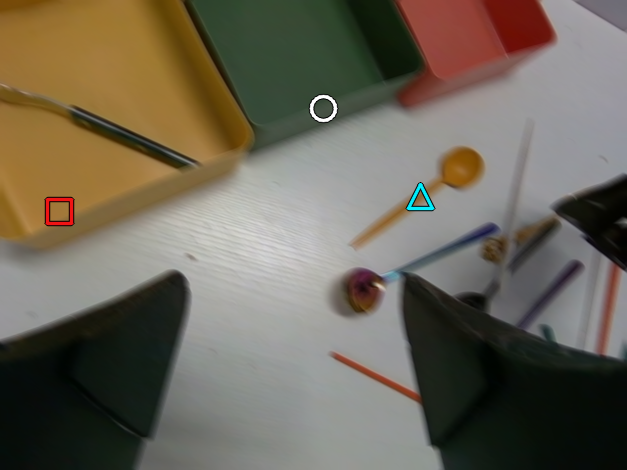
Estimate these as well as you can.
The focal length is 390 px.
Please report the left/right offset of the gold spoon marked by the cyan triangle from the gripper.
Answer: Best guess: 12.2 centimetres right.
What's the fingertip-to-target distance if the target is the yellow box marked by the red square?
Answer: 24.1 centimetres in a straight line.
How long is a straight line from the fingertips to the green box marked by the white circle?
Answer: It measures 21.4 centimetres.
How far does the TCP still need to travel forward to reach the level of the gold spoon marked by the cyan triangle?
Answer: 20.4 centimetres ahead.
